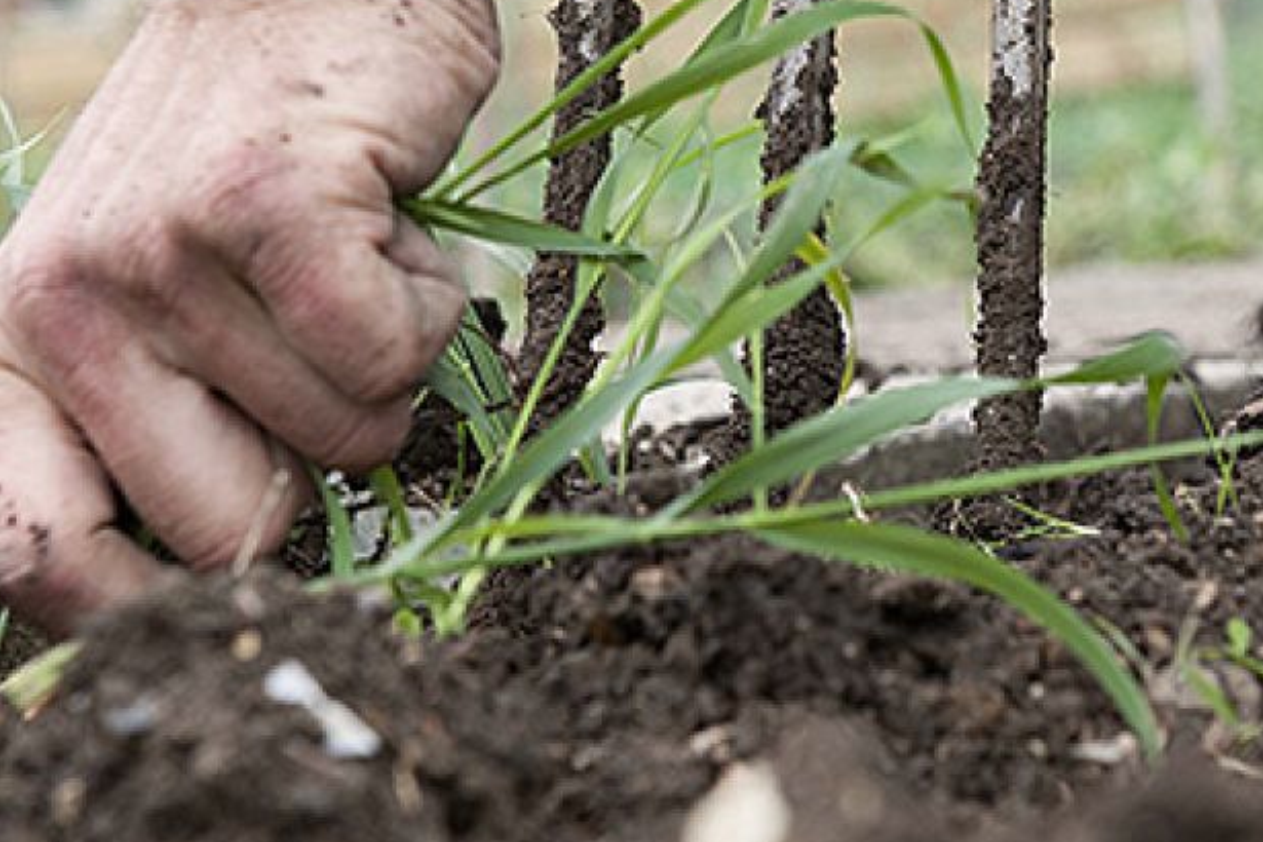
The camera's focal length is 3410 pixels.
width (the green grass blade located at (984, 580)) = 0.006 m
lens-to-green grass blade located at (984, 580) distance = 0.717 m
